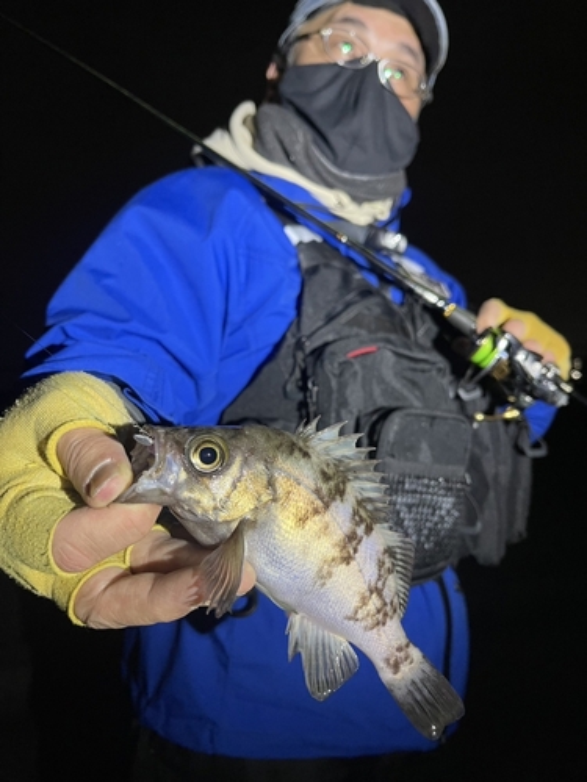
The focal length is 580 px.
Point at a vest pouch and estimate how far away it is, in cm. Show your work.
Location: (428, 482)
Edges: (421, 410), (435, 576)
Size in pixels = √((435 - 421)² + (576 - 410)²) = 167 px
Actual size ≈ 13.7 cm
Distance from the camera = focal length × actual size / size in pixels = 580 × 13.7 / 167 = 47.6 cm
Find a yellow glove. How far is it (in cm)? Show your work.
Location: (528, 332)
Edges: (482, 305), (570, 358)
Size in pixels = √((570 - 482)² + (358 - 305)²) = 103 px
Actual size ≈ 10.6 cm
Distance from the camera = focal length × actual size / size in pixels = 580 × 10.6 / 103 = 59.7 cm
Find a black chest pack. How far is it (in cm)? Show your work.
Location: (396, 413)
Edges: (299, 244), (509, 541)
Size in pixels = √((509 - 299)² + (541 - 244)²) = 364 px
Actual size ≈ 30.3 cm
Distance from the camera = focal length × actual size / size in pixels = 580 × 30.3 / 364 = 48.3 cm
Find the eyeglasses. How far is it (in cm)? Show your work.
Location: (362, 58)
Edges: (307, 33), (429, 94)
Size in pixels = √((429 - 307)² + (94 - 33)²) = 136 px
Actual size ≈ 14.5 cm
Distance from the camera = focal length × actual size / size in pixels = 580 × 14.5 / 136 = 61.8 cm
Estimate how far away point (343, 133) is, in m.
0.58
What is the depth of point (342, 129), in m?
0.58
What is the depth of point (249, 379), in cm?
49.2
